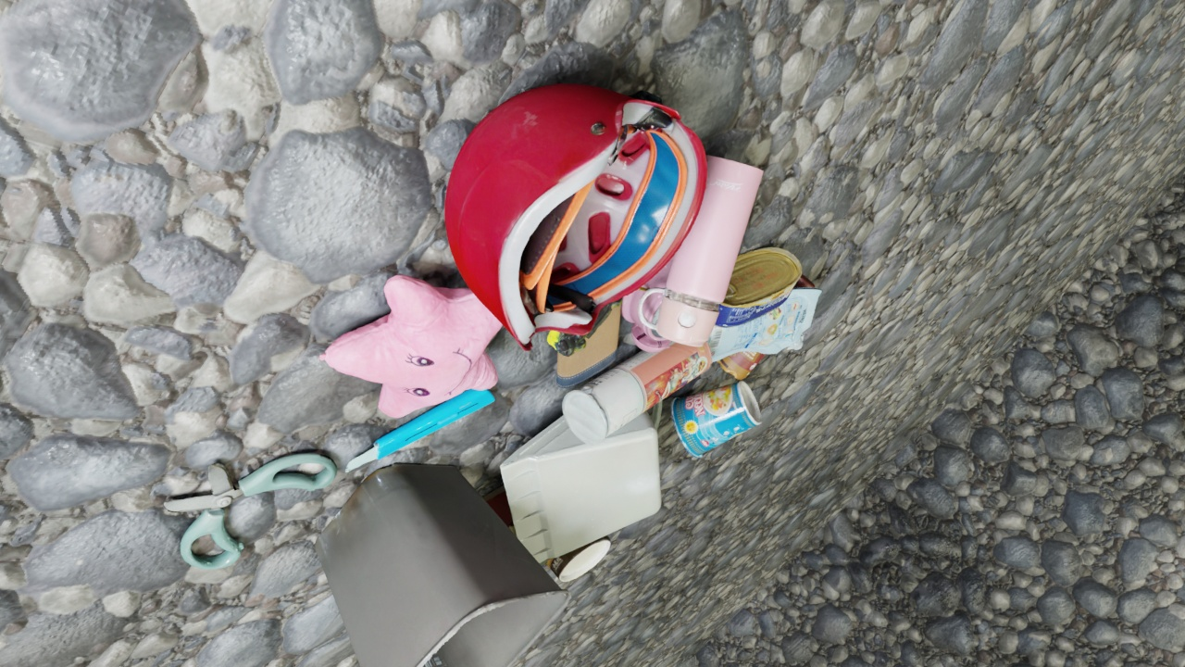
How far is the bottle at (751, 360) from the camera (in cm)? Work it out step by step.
Edge pixels: (813, 284), (728, 374)
Actual size across the view ~ 18.1 cm
Size in pixels = sqrt((813 - 728)**2 + (374 - 284)**2) = 124 px
Focal length ~ 850 px
Depth = focal length * actual size / size in pixels = 850 * 18.1 / 124 = 124.1 cm
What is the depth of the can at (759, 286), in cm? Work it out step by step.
Edge pixels: (716, 325), (799, 261)
Actual size across the view ~ 13.7 cm
Size in pixels = sqrt((799 - 716)**2 + (325 - 261)**2) = 105 px
Depth = focal length * actual size / size in pixels = 850 * 13.7 / 105 = 110.9 cm
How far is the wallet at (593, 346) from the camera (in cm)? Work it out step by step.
Edge pixels: (557, 380), (620, 320)
Actual size across the view ~ 10.2 cm
Size in pixels = sqrt((620 - 557)**2 + (380 - 320)**2) = 87 px
Depth = focal length * actual size / size in pixels = 850 * 10.2 / 87 = 99.7 cm
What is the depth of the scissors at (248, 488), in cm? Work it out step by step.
Edge pixels: (185, 561), (319, 453)
Actual size across the view ~ 17.1 cm
Size in pixels = sqrt((319 - 185)**2 + (561 - 453)**2) = 172 px
Depth = focal length * actual size / size in pixels = 850 * 17.1 / 172 = 84.5 cm
